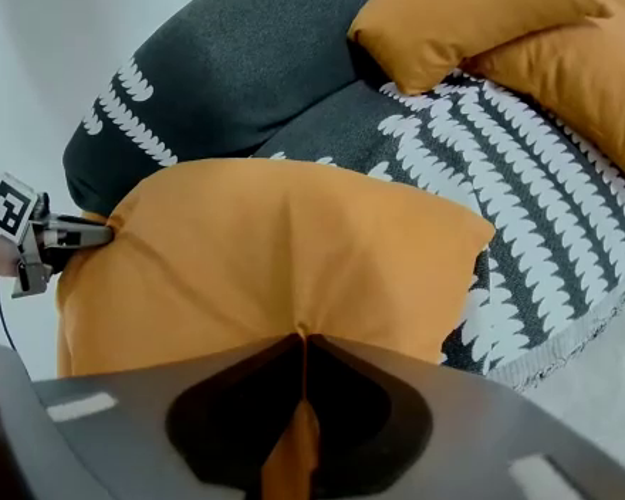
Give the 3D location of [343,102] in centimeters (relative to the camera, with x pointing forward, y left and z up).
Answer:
(34.9, -5.9, 27.7)

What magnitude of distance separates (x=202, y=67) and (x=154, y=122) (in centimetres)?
13.8

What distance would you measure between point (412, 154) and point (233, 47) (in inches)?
13.40

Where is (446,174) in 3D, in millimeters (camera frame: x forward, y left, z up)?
(211, -154, 85)

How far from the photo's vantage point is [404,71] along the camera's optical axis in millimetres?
241

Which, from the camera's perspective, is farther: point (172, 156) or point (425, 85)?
point (172, 156)

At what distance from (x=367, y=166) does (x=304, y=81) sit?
0.242m

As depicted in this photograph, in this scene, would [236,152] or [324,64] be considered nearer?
[324,64]

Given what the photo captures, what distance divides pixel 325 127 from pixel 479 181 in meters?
0.260

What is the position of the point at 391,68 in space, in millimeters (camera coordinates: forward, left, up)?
(250, -122, 273)

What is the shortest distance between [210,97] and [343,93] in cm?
25.0

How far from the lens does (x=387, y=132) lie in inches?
10.75

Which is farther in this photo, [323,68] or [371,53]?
[323,68]

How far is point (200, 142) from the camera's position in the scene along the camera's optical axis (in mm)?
363

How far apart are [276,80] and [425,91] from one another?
0.853 feet

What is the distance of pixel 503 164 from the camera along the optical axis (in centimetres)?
19.4

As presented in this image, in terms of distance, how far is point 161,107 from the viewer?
0.291 meters

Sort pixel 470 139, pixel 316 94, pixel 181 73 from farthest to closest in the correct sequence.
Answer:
pixel 316 94 → pixel 181 73 → pixel 470 139

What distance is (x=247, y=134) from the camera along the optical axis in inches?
14.90

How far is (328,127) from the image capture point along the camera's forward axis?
13.28 inches

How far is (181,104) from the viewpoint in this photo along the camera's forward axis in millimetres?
300

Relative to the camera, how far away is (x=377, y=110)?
30.5 cm

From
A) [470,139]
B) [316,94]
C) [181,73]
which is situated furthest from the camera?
[316,94]
